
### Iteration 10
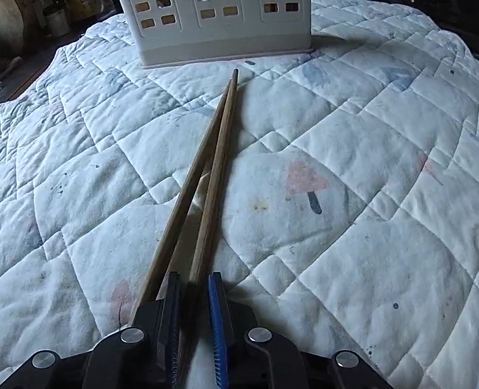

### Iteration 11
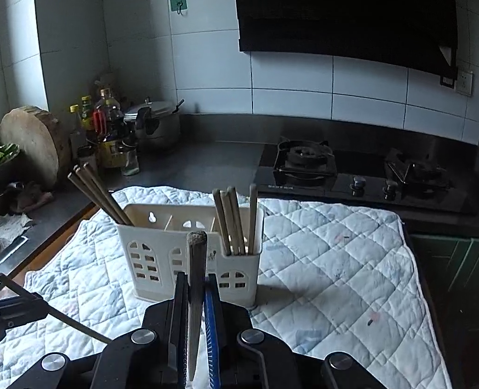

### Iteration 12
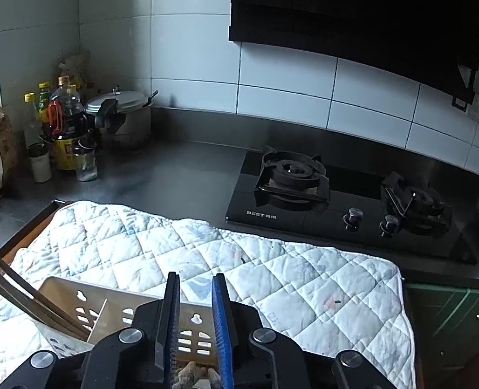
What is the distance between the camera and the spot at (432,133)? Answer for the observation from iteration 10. 18.3 centimeters
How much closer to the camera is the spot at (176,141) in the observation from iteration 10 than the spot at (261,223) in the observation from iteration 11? 18.8 centimeters
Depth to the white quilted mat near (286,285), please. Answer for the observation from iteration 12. 46.4 centimeters
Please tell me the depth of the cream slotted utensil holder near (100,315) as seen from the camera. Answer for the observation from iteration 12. 24.1 centimeters
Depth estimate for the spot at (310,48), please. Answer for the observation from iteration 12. 79.1 centimeters
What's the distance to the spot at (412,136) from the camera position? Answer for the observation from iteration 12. 92.1 centimeters
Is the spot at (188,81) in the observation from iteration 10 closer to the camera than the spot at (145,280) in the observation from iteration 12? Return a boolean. true
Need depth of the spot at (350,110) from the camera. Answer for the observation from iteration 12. 92.6 centimeters
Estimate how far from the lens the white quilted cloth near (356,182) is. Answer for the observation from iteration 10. 15.6 centimeters
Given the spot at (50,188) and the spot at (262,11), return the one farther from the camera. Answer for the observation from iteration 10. the spot at (262,11)
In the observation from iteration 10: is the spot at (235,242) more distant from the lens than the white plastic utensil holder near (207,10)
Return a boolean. false
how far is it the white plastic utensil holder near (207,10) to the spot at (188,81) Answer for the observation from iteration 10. 7.6 centimeters
